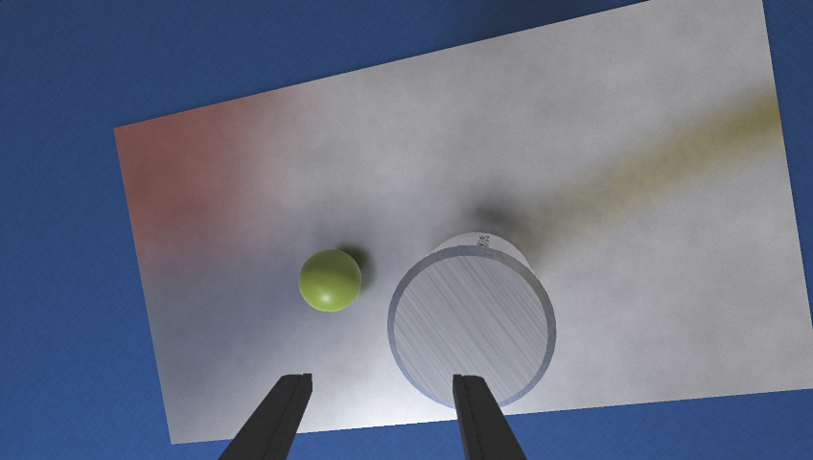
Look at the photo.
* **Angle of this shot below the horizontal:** 79°
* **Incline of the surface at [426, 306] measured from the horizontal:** 0°
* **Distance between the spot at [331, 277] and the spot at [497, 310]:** 12.2 cm
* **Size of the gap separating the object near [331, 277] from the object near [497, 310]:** 3.7 cm
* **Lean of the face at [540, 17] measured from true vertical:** 90°
